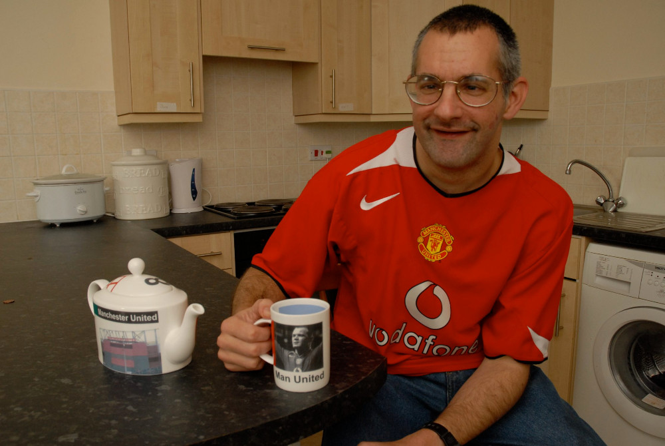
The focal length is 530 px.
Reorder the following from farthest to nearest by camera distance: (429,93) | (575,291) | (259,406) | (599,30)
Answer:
1. (599,30)
2. (575,291)
3. (429,93)
4. (259,406)

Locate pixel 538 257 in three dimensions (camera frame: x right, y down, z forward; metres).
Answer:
(0.47, 0.08, 1.21)

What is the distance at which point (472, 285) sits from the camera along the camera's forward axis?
3.94 feet

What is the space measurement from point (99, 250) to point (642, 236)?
192 centimetres

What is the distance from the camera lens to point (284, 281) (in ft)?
3.93

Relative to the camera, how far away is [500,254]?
121cm

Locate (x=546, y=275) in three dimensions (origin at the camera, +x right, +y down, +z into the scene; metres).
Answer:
(0.49, 0.12, 1.22)

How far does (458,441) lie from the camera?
3.30ft

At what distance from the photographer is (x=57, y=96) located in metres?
2.48

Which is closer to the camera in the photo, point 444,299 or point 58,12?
point 444,299

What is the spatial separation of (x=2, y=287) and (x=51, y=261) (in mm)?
302

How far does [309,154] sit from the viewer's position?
3193 millimetres

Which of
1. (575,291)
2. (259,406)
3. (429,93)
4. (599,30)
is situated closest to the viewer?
(259,406)

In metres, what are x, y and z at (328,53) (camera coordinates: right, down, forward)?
(-0.02, -0.89, 2.79)

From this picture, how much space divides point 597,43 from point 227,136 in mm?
2025

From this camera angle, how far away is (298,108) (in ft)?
10.0

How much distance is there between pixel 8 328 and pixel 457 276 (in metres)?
0.91

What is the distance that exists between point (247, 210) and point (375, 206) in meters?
1.48

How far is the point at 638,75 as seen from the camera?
2617mm

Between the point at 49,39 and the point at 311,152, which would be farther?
the point at 311,152

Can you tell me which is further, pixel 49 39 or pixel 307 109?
pixel 307 109

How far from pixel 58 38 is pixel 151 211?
2.95 feet

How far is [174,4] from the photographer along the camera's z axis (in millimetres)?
2385
